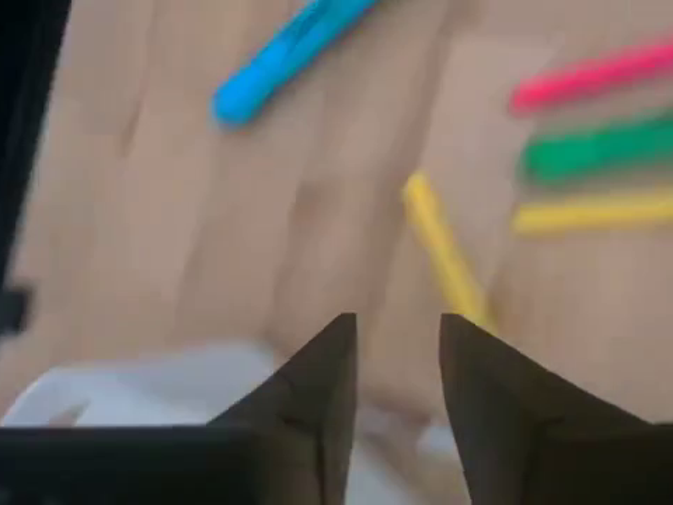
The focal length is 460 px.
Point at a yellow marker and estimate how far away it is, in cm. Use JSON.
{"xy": [446, 256], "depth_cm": 18.4}
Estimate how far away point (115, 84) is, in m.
0.23
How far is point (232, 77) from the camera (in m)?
0.20
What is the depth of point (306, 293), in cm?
20.5
